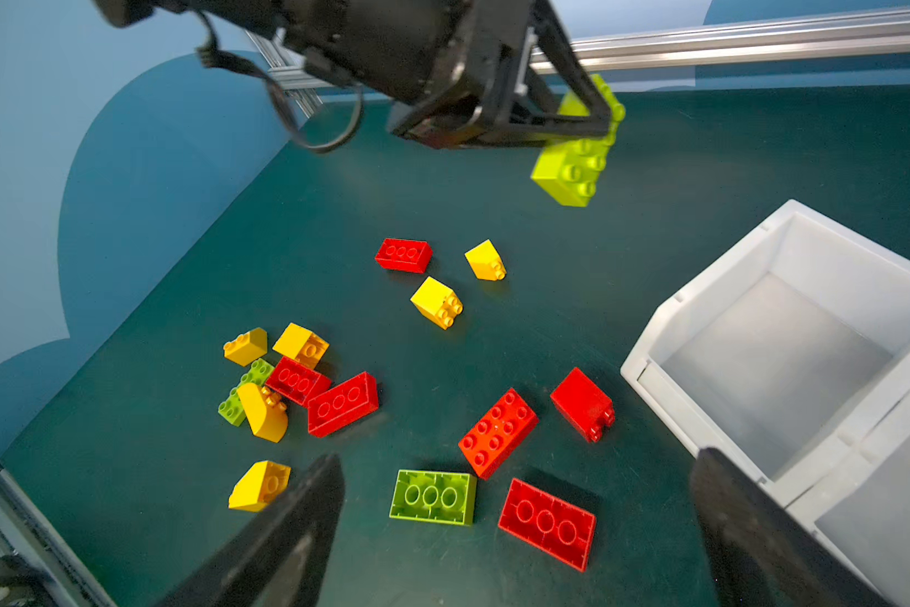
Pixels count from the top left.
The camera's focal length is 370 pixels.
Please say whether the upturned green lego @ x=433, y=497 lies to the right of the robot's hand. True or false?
false
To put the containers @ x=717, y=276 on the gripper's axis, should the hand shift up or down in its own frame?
down
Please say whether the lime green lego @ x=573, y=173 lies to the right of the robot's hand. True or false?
true
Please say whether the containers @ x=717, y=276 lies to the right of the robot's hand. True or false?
true
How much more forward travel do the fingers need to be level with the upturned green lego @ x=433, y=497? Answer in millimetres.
130 millimetres
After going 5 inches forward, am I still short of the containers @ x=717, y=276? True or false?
true
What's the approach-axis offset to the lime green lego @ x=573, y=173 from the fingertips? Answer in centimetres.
13.5 centimetres
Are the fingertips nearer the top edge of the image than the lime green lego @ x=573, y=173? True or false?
false
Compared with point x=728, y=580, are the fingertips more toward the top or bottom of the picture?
top
